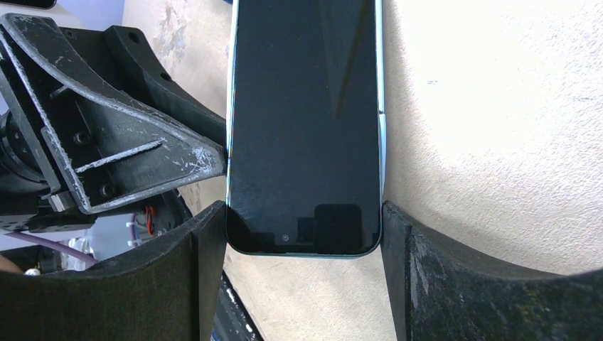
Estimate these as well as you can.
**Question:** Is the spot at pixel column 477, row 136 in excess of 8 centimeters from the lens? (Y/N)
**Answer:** Y

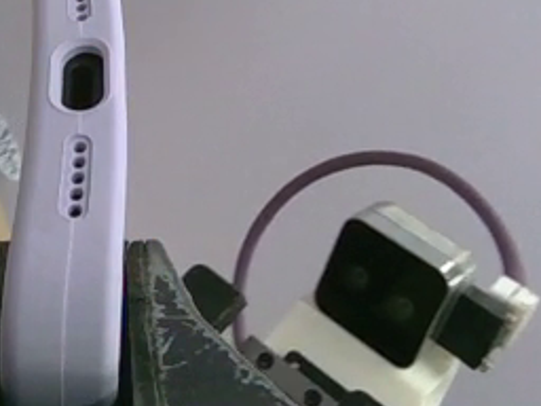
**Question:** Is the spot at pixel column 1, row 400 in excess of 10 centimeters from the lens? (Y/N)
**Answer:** N

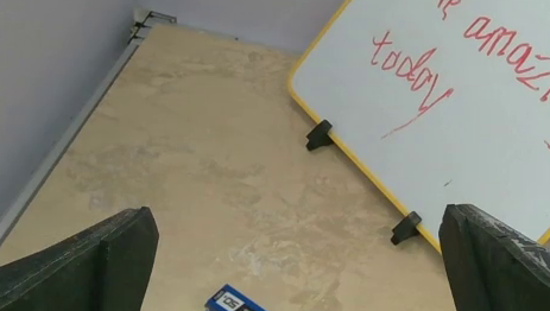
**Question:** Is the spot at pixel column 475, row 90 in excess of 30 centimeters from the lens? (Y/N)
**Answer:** Y

